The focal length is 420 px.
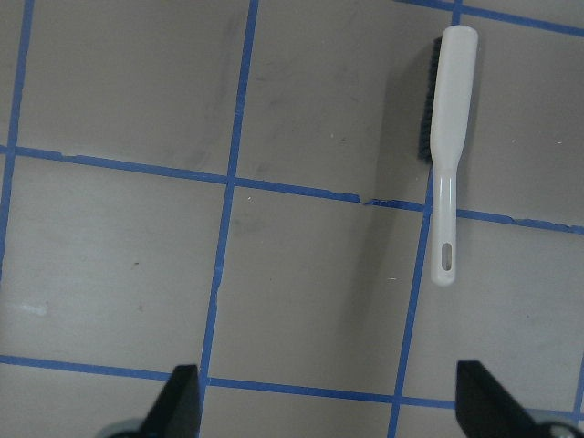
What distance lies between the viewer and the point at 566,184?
20.61 inches

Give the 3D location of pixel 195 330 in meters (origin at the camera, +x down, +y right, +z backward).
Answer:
(0.135, -0.120, -0.498)

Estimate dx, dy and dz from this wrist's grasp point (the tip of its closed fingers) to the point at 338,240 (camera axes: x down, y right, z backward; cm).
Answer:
(-3.1, 3.8, -34.5)

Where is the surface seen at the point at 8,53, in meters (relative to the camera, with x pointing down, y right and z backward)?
(-0.180, -0.319, -0.462)

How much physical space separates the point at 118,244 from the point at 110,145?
4.43 inches

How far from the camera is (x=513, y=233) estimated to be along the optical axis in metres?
0.522

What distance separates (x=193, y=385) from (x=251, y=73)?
1.353ft

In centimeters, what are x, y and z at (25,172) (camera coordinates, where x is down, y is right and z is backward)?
(-4.9, -30.6, -47.1)

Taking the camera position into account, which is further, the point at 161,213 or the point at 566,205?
the point at 566,205

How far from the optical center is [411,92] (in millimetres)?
501

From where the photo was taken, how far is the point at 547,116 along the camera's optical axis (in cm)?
51.6

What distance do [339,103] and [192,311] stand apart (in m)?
0.300

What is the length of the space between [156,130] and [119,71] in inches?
3.01

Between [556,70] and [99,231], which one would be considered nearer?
[99,231]

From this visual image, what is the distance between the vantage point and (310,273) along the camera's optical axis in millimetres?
505

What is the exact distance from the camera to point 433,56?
1.637 ft

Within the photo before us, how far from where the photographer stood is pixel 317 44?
0.489 m

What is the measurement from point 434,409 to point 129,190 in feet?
1.499

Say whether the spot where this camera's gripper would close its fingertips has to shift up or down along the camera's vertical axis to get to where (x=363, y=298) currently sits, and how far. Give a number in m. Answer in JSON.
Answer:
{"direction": "down", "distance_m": 0.040}

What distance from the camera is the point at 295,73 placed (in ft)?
1.604

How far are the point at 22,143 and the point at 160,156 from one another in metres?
0.152

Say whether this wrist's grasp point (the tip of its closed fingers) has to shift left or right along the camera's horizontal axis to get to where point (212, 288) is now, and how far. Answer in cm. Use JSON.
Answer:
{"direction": "left", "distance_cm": 11.1}

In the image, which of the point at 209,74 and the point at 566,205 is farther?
the point at 566,205

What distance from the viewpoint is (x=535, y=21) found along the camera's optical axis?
0.509m

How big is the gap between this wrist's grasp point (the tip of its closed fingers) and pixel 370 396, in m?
0.403
